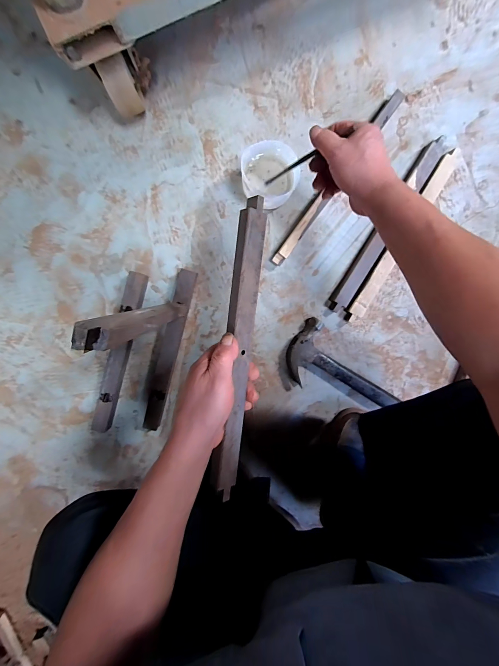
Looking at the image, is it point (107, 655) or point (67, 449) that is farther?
point (67, 449)

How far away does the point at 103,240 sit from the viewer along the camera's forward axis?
58.7 centimetres

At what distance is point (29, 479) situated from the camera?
0.651 meters

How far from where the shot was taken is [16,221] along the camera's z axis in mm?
578

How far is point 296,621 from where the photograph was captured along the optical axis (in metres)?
0.247

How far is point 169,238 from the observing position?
58.9 centimetres

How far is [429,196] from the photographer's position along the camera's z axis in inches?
22.55

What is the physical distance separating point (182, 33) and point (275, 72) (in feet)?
0.568

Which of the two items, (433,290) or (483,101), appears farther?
(483,101)

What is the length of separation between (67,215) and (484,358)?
2.218 feet

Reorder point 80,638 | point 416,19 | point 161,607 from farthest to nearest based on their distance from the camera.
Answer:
point 416,19, point 161,607, point 80,638

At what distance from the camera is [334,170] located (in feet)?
1.187

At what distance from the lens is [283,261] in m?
0.590

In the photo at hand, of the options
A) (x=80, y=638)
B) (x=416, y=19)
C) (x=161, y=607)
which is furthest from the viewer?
(x=416, y=19)

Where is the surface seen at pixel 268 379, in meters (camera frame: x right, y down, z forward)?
(0.040, 0.097, 0.630)

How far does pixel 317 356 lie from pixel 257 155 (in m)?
0.376

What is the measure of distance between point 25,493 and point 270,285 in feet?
2.262

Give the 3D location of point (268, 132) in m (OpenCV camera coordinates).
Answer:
(0.035, -0.371, 0.565)

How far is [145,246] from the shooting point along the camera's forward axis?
0.592m

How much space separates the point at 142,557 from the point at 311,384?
42.6 cm

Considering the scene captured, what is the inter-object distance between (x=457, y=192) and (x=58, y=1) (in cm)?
66.2

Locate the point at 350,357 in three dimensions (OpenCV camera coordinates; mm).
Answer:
(206, 49, 628)

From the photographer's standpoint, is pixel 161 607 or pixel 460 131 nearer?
pixel 161 607
